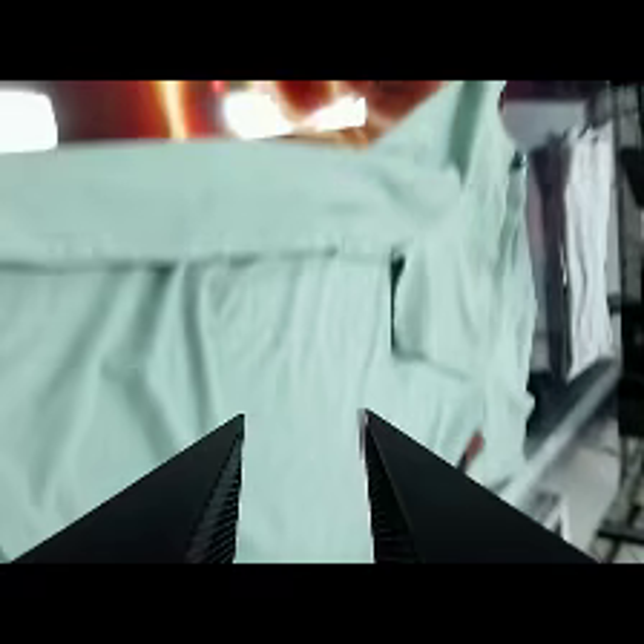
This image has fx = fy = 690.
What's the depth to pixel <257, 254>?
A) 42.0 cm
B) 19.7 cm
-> A
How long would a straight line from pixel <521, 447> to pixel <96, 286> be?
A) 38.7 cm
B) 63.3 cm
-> B
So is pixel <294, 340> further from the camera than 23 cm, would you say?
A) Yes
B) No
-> A
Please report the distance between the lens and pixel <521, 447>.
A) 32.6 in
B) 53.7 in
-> A
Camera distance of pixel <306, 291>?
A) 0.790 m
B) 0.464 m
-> B
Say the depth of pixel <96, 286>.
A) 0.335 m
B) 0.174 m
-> A
